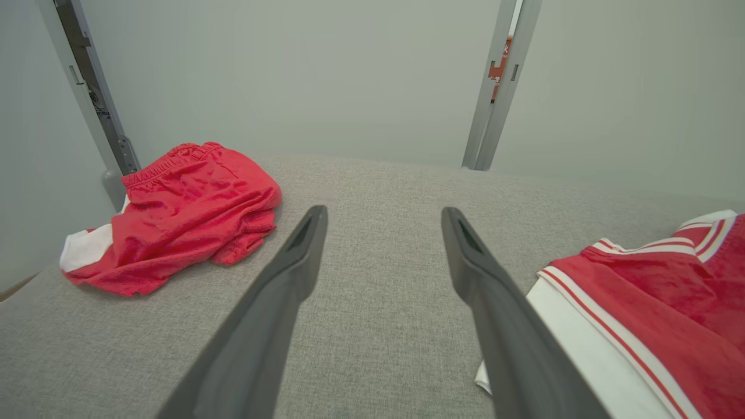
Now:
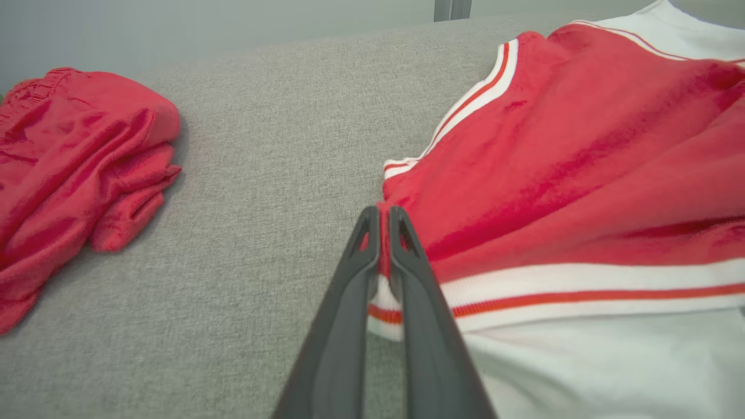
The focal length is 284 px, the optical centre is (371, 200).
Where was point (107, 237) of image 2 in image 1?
[227, 255]
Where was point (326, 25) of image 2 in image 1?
[380, 146]
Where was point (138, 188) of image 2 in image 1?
[253, 232]
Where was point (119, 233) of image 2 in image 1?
[234, 255]
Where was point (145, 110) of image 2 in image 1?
[271, 188]
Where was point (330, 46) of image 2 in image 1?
[384, 171]
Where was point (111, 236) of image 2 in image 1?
[229, 256]
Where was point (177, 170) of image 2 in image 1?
[274, 227]
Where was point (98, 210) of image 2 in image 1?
[230, 238]
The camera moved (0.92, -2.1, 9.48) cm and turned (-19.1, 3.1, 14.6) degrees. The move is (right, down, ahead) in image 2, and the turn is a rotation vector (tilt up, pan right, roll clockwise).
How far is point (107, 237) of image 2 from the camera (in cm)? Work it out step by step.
Match in image 1: (227, 255)
Lens distortion: too large to triangulate
Estimated depth: about 14.4 cm
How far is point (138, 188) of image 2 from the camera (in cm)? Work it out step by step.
Match in image 1: (253, 232)
Lens distortion: small
With the camera's turn undone = (253, 232) rotated by (19.1, -3.1, -14.6) degrees = (235, 169)
Disparity in x = 235 - 138 = 97 px
Pixels from centre = 235 - 371 = -136 px
Depth = (focal length * move right - pixels from centre * move ahead) / disparity = (284 * 0.92 - (-136) * 9.48) / 97 = (261.28 - (-1289.28)) / 97 = 1550.56 / 97 = 16.0 cm
